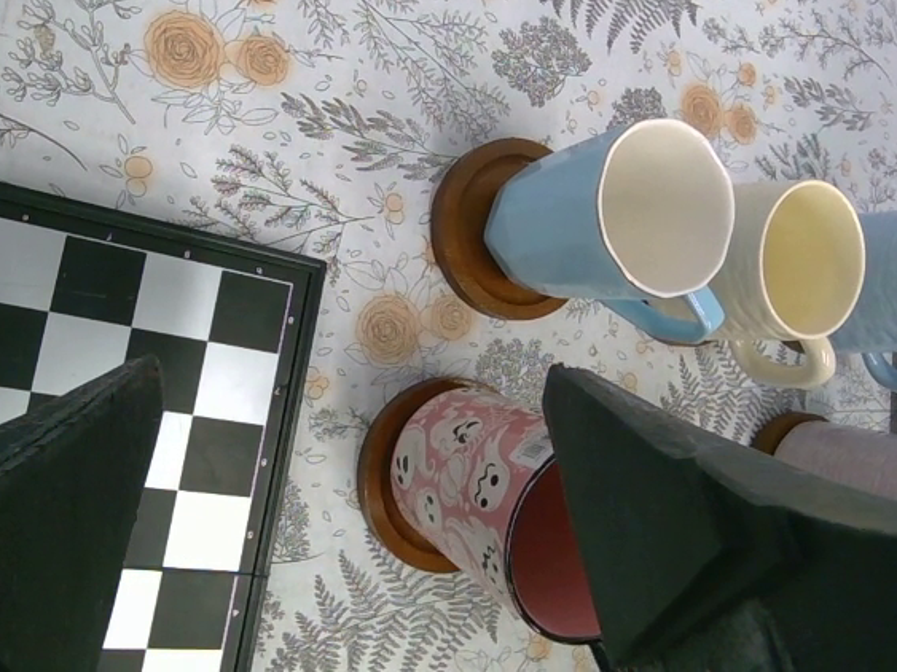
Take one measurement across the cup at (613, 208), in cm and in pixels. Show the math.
Physical span ≈ 10.5 cm
Edge pixels: (519, 172), (725, 251)
Apparent span = sqrt((725 - 519)^2 + (251 - 172)^2) = 221 px
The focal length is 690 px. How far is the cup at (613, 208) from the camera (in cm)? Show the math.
Distance from the camera = focal length * physical span / apparent span = 690 * 10.5 / 221 = 32.8 cm
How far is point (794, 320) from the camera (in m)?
0.41
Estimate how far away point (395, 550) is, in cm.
37.1
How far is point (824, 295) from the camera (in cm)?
40.9
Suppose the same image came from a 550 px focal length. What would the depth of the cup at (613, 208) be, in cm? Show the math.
Distance from the camera = focal length * physical span / apparent span = 550 * 10.5 / 221 = 26.1 cm
